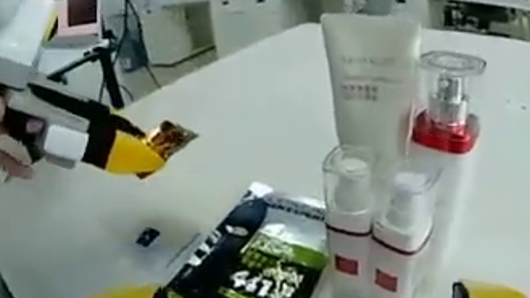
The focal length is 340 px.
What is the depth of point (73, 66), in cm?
54.9
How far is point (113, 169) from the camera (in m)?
0.22
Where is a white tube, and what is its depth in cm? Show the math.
Pixel: (371, 49)
Edge pixels: (334, 95), (413, 95)
Apparent span = 413 - 334 = 79 px
Actual span ≈ 5.0 cm
Depth = focal length × actual span / apparent span = 340 × 5.0 / 79 = 21.5 cm
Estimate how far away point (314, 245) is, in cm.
28.1
